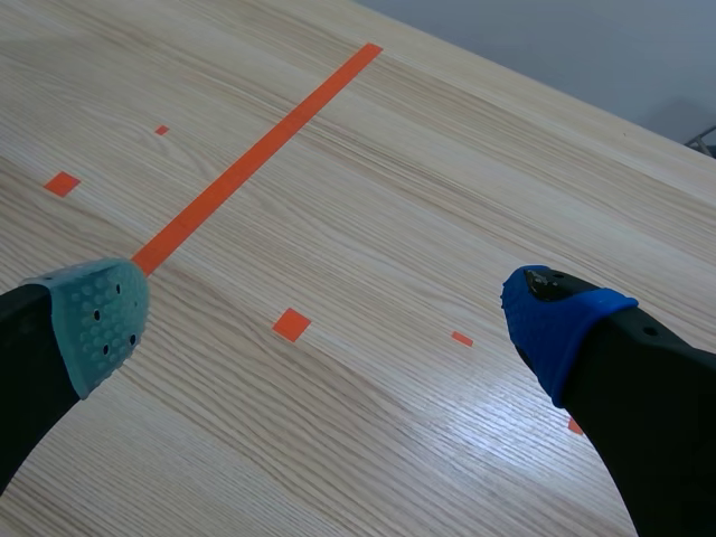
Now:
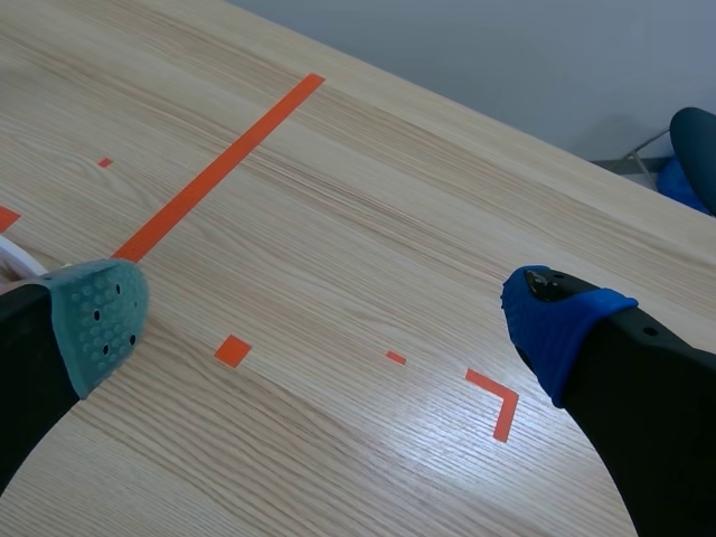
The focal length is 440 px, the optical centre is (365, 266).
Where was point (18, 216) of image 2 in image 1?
[78, 181]
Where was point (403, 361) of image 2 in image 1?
[469, 343]
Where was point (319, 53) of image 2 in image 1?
[376, 22]
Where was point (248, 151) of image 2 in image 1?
[305, 121]
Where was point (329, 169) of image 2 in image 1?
[389, 141]
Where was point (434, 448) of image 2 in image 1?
[504, 436]
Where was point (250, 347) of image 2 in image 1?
[309, 321]
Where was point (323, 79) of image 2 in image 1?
[381, 49]
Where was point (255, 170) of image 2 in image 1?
[312, 140]
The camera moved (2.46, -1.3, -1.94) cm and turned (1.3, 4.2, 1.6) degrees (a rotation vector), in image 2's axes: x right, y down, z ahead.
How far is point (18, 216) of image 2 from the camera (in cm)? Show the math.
Same point in image 1: (78, 181)
Lens distortion: small
Corrected for the turn = (78, 181) rotated by (-1.3, -4.2, -1.6) degrees = (29, 196)
Shift in y = 196 - 216 = -20 px
Pixels from centre = 196 - 266 = -70 px
Depth = (focal length * move down - pixels from centre * move ahead) / shift = (440 * (-1.3) - (-70) * (-1.94)) / (-20) = (-572 - 135.8) / (-20) = -707.8 / (-20) = 35.4 cm
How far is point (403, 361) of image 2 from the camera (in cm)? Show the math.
Same point in image 1: (469, 343)
Lens distortion: small
Corrected for the turn = (469, 343) rotated by (-1.3, -4.2, -1.6) degrees = (438, 350)
Shift in x = 438 - 403 = 35 px
Pixels from centre = 438 - 365 = 73 px
Depth = (focal length * move right - pixels from centre * move ahead) / shift = (440 * 2.46 - 73 * (-1.94)) / 35 = (1082.4 - (-141.62)) / 35 = 1224.02 / 35 = 35.0 cm
